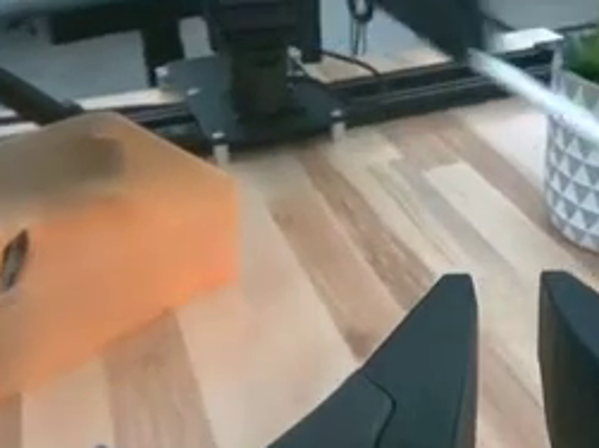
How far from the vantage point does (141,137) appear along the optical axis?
586 millimetres

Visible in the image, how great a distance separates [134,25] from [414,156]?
48.2 cm

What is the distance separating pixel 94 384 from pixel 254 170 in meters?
0.256

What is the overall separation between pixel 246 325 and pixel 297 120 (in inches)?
10.12

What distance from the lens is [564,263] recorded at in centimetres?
51.4

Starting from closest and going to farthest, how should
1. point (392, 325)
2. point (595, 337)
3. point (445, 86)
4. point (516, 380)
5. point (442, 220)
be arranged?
point (595, 337) → point (516, 380) → point (392, 325) → point (442, 220) → point (445, 86)

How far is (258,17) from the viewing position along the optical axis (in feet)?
2.164

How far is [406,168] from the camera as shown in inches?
25.61

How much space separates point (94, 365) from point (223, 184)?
131 millimetres

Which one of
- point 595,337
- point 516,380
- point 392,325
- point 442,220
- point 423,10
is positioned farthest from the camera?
point 442,220

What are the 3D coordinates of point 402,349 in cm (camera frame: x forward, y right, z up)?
(8.0, 1.1, -1.3)

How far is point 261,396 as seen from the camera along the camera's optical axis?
1.437ft

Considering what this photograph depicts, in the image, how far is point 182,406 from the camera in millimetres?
440

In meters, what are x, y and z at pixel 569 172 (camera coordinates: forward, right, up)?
(0.510, 0.185, 0.035)

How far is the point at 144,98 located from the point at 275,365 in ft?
1.403

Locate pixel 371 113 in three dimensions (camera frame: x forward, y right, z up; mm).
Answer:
(727, 69, 105)

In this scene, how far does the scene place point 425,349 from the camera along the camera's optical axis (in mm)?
79

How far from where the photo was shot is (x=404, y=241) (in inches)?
21.86

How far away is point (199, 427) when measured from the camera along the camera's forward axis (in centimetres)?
42.5

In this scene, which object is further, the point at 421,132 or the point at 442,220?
the point at 421,132

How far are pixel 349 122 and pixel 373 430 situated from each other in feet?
2.201

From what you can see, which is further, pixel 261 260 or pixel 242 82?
pixel 242 82

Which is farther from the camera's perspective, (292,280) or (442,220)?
(442,220)
